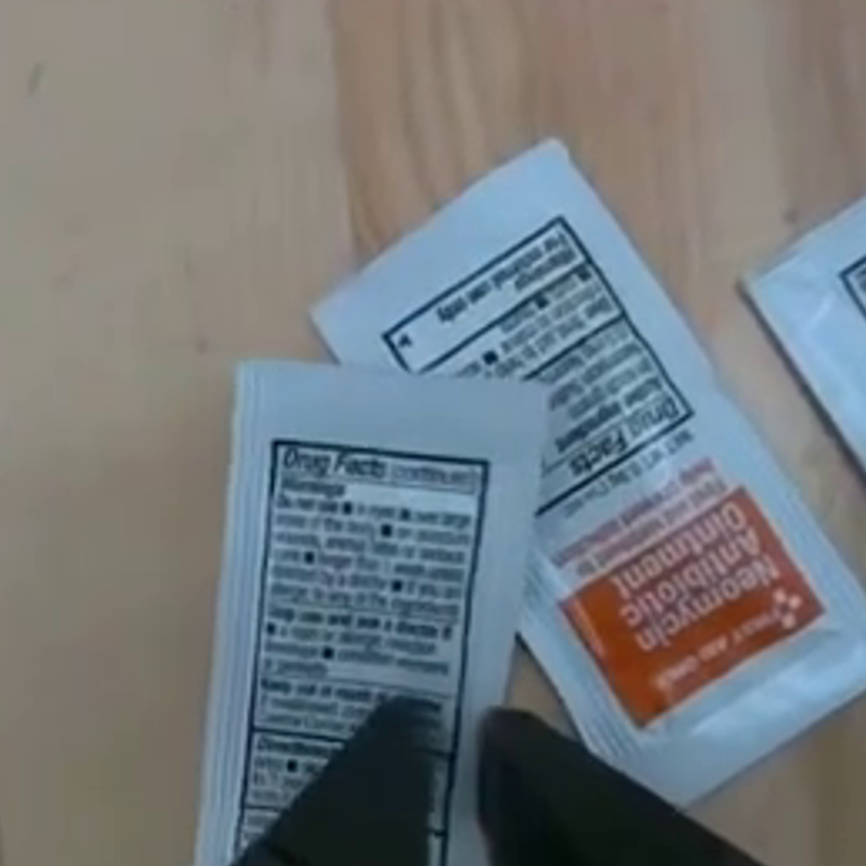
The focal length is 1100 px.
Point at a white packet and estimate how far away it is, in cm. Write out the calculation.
Pixel: (707, 630)
Edge pixels: (429, 222), (778, 745)
Span in pixels = √((778 − 429)² + (745 − 222)²) = 629 px
Actual span ≈ 6.4 cm
Depth = focal length × actual span ÷ span in pixels = 1100 × 6.4 ÷ 629 = 11.2 cm
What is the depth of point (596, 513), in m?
0.111
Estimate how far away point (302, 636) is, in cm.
11.6
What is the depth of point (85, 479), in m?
0.118
